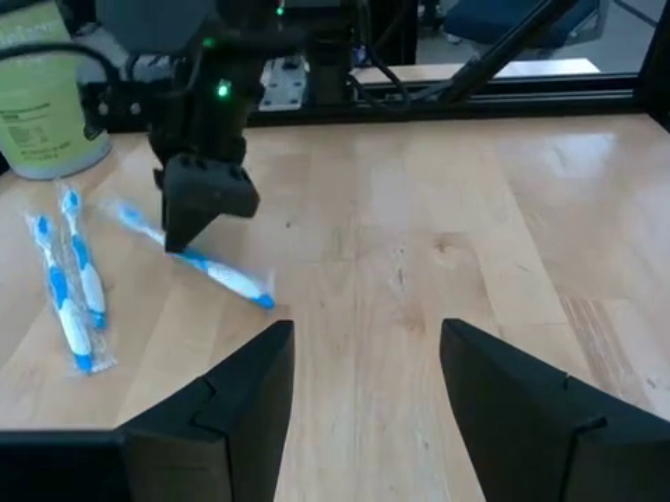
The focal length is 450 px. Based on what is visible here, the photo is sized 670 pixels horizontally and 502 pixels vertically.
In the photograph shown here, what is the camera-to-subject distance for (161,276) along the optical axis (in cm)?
35.1

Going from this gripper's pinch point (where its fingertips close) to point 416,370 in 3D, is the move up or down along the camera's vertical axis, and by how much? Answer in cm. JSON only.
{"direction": "down", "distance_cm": 5.3}

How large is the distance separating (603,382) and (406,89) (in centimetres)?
38.7

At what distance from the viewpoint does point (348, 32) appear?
49.4 centimetres

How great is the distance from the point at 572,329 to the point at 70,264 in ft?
1.238

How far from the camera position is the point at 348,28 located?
0.491 metres

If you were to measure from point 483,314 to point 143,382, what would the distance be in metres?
0.227

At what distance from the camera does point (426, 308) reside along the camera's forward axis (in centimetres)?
31.5

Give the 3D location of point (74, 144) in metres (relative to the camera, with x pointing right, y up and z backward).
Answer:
(-0.271, 0.111, -0.462)

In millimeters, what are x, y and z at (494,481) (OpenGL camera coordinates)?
(28, -41, -80)

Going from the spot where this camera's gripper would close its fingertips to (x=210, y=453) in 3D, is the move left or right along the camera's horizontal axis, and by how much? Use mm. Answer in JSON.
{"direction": "left", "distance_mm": 21}

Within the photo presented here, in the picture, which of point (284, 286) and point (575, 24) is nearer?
point (284, 286)

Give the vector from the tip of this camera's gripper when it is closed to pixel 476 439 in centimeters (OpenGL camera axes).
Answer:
(2.0, -1.6, 2.3)

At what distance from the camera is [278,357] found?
0.083 metres

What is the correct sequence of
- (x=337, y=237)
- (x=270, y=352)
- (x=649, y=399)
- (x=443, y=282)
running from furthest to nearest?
(x=337, y=237) → (x=443, y=282) → (x=649, y=399) → (x=270, y=352)

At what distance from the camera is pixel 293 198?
0.421 m

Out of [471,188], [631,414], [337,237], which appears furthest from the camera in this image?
[471,188]

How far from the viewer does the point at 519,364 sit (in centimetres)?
8.0

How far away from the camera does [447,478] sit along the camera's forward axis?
22.9cm

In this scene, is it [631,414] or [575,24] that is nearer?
[631,414]

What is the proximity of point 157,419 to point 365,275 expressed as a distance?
28.5cm

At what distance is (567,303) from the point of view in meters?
0.312

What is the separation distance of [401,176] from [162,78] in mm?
237

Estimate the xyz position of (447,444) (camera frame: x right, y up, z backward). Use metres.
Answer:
(0.060, -0.104, -0.243)

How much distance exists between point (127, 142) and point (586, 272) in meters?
0.491

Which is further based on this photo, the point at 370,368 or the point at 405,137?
the point at 405,137

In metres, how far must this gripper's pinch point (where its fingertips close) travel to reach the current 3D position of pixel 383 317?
0.204
